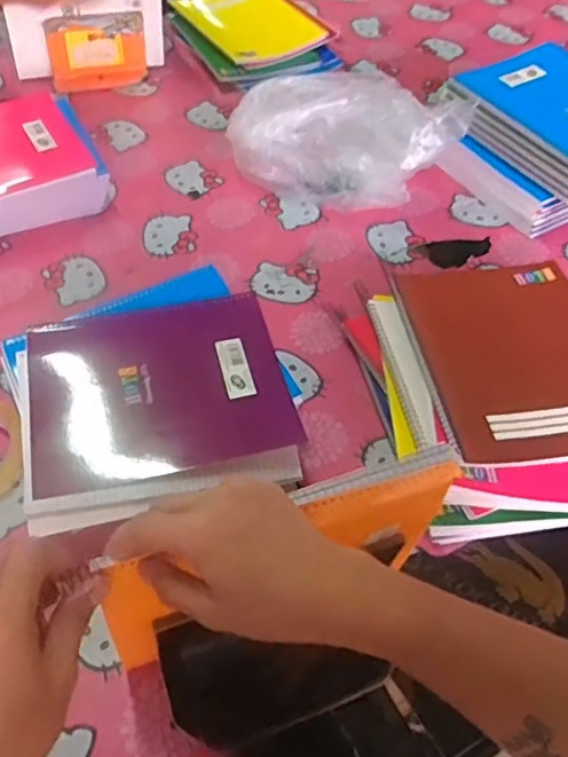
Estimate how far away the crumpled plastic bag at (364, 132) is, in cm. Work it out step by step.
Edges: (227, 125), (469, 124)
True span ≈ 35.0 cm
Span in pixels = √((469 − 227)² + (125 − 124)²) = 242 px
Focal length ≈ 640 px
Depth = focal length × true span ÷ span in pixels = 640 × 35.0 ÷ 242 = 92.6 cm
